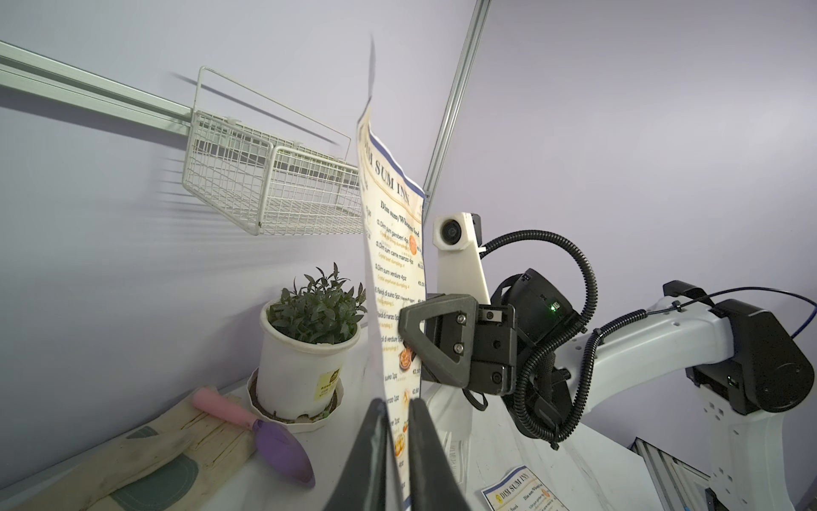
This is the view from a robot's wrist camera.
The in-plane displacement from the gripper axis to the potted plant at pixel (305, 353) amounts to 14 cm to the left and 23 cm down.
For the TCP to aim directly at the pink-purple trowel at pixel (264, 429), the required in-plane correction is 19 cm to the left and 30 cm down.
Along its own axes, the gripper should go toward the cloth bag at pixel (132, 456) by 31 cm to the left and 26 cm down.
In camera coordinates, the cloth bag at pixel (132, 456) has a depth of 33 cm.
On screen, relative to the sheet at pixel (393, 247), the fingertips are lower.
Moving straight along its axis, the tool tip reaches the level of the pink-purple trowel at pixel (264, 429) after 19 cm.
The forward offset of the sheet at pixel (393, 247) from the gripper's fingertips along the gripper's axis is 10 cm.
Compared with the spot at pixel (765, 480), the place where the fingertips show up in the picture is higher.
